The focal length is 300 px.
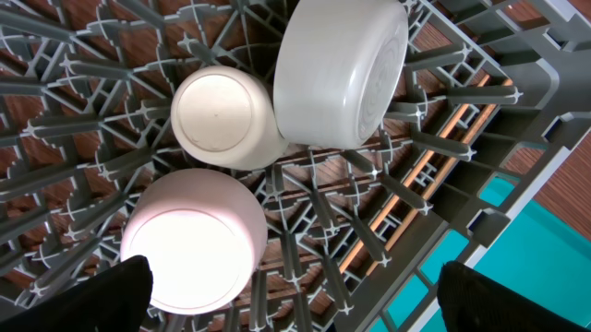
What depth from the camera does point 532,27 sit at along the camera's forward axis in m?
0.23

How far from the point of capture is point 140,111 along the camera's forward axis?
0.26 metres

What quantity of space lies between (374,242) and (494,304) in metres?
0.20

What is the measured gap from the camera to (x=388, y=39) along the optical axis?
16.9 cm

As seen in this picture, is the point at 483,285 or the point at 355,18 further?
the point at 355,18

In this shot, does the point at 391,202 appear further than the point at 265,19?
Yes

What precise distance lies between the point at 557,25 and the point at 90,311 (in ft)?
0.99

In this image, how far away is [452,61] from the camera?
23.8cm

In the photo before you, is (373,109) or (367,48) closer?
(367,48)

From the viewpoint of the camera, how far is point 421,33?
0.944ft

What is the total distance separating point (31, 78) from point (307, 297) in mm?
330

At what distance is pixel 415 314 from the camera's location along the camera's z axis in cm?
24.8

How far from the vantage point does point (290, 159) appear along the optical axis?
29.6 centimetres

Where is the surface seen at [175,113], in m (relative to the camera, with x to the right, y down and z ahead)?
(-0.070, -0.031, 0.174)

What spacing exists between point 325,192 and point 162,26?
21.2cm

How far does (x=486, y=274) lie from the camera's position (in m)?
0.36

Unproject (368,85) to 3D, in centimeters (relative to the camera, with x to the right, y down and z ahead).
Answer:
(4.1, -4.7, 17.2)

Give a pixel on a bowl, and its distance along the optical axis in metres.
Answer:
[193,241], 0.214 metres
